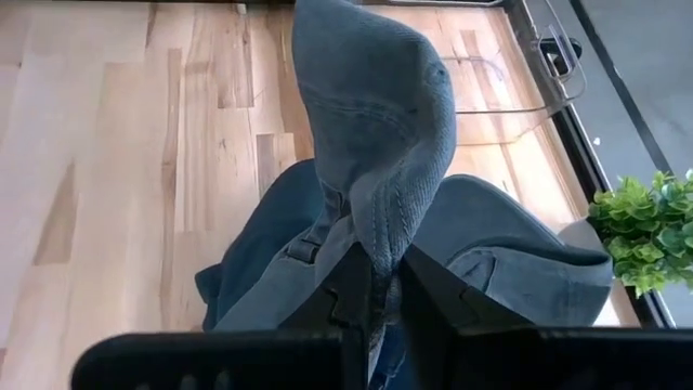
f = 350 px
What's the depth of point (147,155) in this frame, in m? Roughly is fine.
The depth is 0.39 metres.

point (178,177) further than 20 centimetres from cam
Yep

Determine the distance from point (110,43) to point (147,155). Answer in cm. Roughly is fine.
Looks like 18 centimetres.

